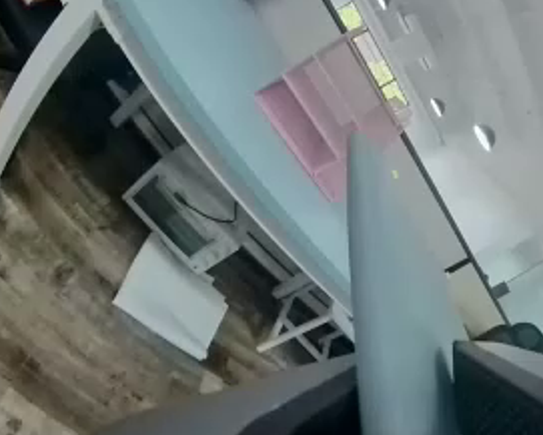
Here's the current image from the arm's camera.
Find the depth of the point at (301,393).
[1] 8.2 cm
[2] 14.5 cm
1
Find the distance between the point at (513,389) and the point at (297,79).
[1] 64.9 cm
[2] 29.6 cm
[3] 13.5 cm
1
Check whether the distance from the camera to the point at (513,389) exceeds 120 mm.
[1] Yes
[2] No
2
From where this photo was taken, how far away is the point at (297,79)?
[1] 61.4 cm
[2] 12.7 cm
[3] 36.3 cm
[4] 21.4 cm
1
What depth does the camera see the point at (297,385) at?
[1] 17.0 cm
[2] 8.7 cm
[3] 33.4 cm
2
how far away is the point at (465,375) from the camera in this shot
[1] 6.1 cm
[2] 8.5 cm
2
